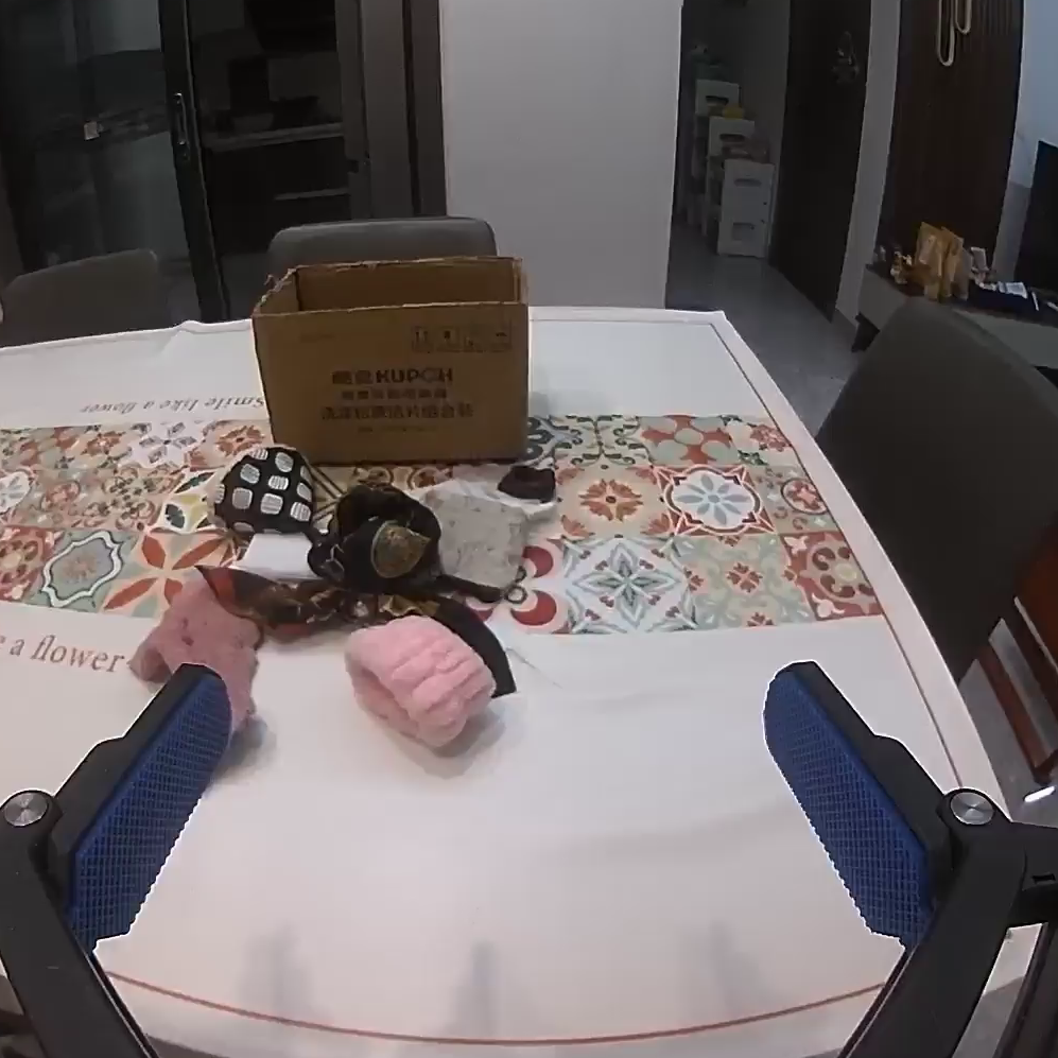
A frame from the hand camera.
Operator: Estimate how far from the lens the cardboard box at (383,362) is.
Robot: 53.1 cm
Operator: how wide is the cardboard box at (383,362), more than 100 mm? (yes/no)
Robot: Yes
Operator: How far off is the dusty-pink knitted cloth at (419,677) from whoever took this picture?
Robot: 34.0 cm
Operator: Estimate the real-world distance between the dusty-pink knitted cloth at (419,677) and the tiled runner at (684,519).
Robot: 28.1 cm
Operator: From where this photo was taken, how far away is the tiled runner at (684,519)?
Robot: 52.7 cm
